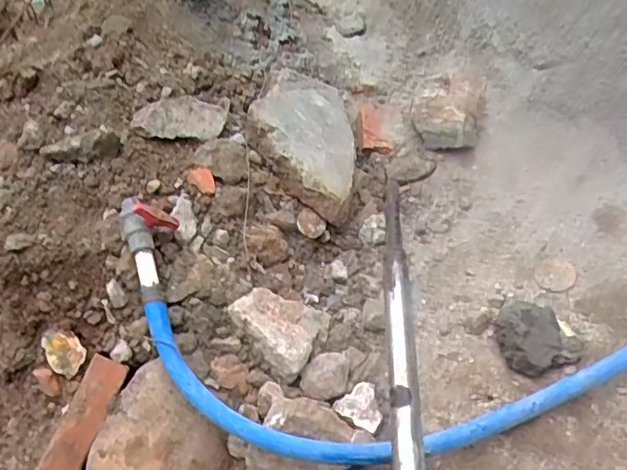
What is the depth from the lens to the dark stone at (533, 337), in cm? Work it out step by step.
Opposite edges: (495, 339), (580, 339)
True span parallel to the image plane ≈ 11.0 cm
Span in the image = 580 - 495 = 85 px
Focal length ≈ 570 px
Depth = focal length × true span / span in the image = 570 × 11.0 / 85 = 73.8 cm
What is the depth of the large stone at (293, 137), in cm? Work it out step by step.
Opposite edges: (274, 70), (339, 226)
True span parallel to the image plane ≈ 28.9 cm
Span in the image = √((339 - 274)² + (226 - 70)²) = 169 px
Depth = focal length × true span / span in the image = 570 × 28.9 / 169 = 97.5 cm
